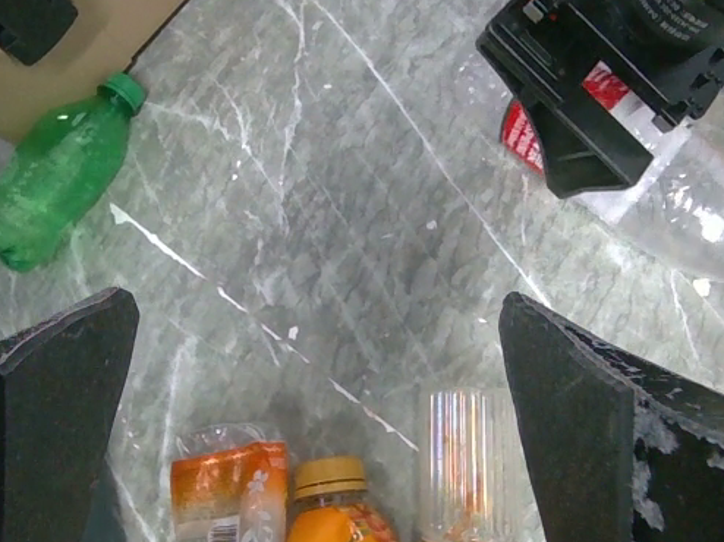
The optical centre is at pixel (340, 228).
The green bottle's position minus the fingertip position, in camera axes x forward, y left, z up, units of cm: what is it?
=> 26.9, 20.6, 2.5
